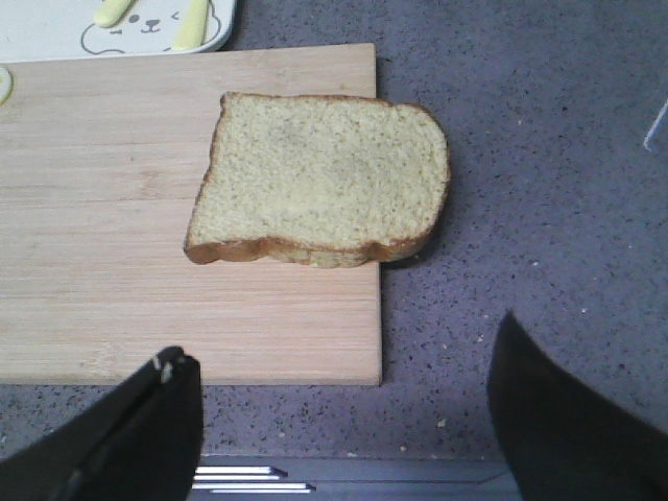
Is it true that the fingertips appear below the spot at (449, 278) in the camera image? Yes.
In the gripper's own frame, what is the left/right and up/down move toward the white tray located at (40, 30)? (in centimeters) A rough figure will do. Move 25 cm to the left and 8 cm up.
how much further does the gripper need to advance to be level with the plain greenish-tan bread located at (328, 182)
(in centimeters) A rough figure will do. 18 cm along the approach axis.
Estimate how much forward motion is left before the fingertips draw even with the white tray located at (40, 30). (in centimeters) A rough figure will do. About 36 cm along the axis.
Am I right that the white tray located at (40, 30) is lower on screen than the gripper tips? No.
